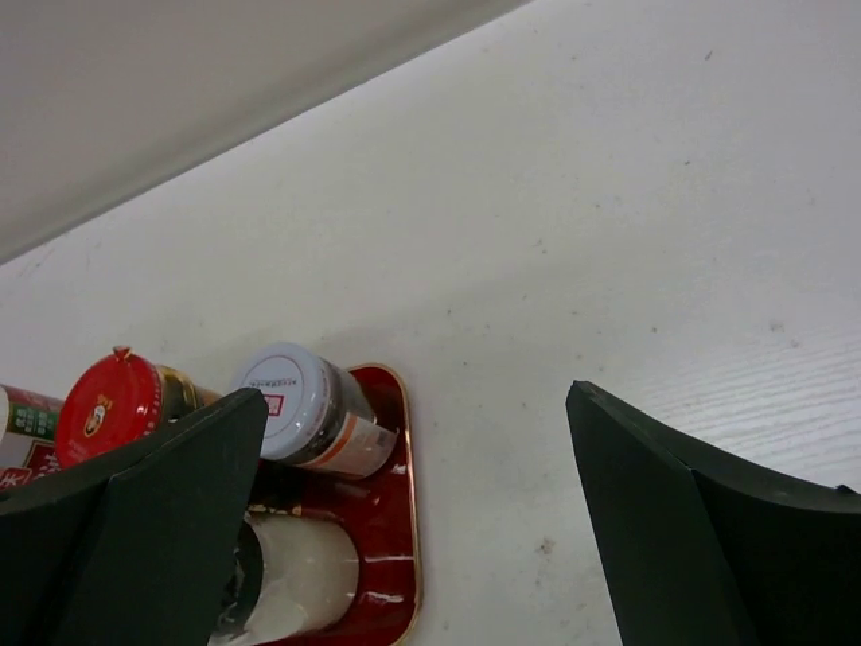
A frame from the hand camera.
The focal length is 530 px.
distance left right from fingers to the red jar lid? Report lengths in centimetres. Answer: Left 15.3 cm
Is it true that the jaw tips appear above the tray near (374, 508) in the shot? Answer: Yes
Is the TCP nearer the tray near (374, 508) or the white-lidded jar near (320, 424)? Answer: The white-lidded jar
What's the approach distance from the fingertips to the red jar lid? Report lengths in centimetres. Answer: 5.7 cm
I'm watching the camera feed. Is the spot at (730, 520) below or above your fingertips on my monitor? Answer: Below
